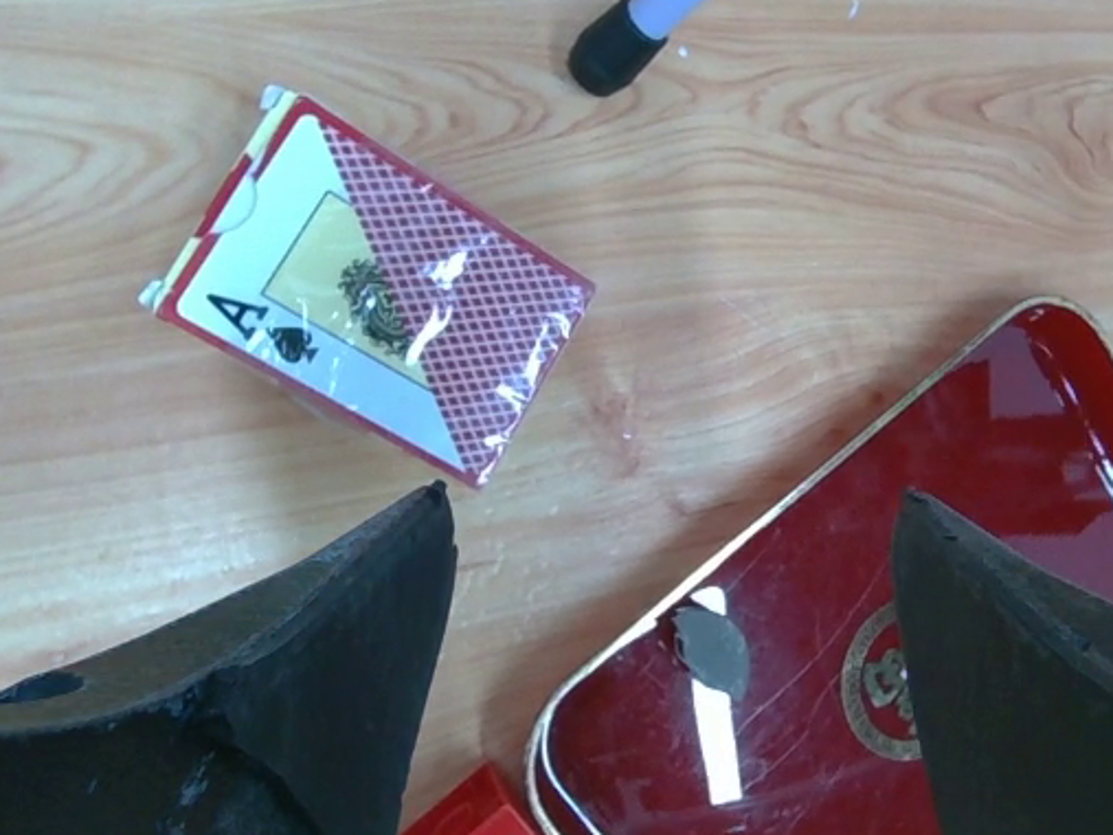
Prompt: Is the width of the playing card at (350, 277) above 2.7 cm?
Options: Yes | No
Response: Yes

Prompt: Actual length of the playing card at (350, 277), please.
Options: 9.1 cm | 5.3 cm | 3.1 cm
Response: 9.1 cm

